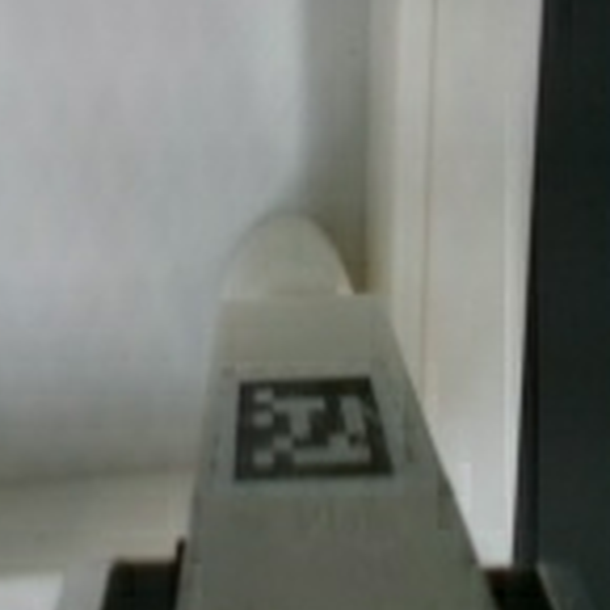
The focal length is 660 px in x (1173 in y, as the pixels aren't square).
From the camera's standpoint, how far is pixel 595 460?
0.178 metres

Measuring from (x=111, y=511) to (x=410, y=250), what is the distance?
0.076 metres

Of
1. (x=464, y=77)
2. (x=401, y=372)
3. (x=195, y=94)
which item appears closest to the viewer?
(x=401, y=372)

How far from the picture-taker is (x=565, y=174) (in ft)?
0.533

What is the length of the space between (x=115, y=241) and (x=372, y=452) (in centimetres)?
9.0

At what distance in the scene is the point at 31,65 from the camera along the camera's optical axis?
0.465ft

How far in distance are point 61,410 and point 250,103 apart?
0.200 feet

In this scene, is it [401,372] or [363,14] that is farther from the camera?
[363,14]

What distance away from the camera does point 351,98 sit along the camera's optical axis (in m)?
0.151

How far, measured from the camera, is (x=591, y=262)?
168 millimetres

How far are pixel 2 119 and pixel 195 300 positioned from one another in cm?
4.8

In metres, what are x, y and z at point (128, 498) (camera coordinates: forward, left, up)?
(0.155, 0.041, -0.025)

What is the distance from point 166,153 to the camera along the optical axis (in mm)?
148

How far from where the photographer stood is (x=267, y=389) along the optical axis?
8.8cm

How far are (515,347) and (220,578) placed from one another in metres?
0.091

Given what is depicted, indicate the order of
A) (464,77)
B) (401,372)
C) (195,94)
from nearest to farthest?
(401,372) < (464,77) < (195,94)

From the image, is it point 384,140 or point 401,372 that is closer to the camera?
point 401,372

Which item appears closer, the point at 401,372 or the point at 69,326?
the point at 401,372

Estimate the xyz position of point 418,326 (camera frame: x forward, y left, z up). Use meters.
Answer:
(0.134, -0.023, -0.002)

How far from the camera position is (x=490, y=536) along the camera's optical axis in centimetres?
14.5

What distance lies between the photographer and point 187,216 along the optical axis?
15.2 cm

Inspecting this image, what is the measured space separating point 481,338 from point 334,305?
0.116ft

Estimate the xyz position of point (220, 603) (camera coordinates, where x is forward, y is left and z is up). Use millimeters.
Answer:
(61, 8, -15)
